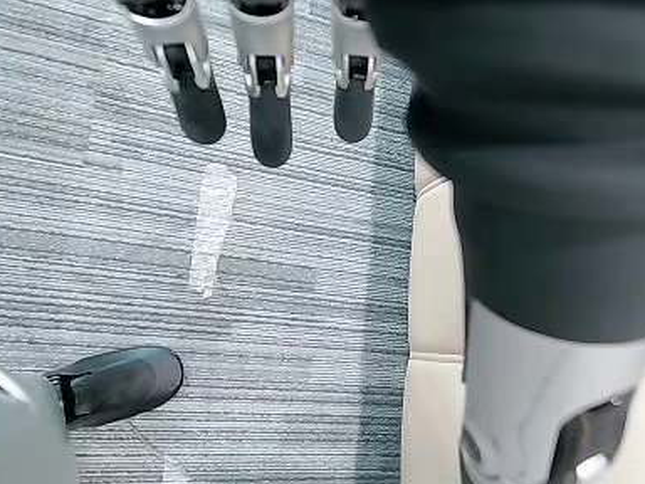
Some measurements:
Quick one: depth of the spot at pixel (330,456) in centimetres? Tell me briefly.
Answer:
Close to 62.7 centimetres.
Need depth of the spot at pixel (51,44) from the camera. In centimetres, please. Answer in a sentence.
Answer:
The camera is 62.5 centimetres from the spot at pixel (51,44).
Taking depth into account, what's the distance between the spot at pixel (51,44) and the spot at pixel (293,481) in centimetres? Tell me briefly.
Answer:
About 59.5 centimetres, straight-line.
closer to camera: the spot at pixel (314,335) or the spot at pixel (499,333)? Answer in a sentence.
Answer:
It looks like the spot at pixel (499,333) is nearer.
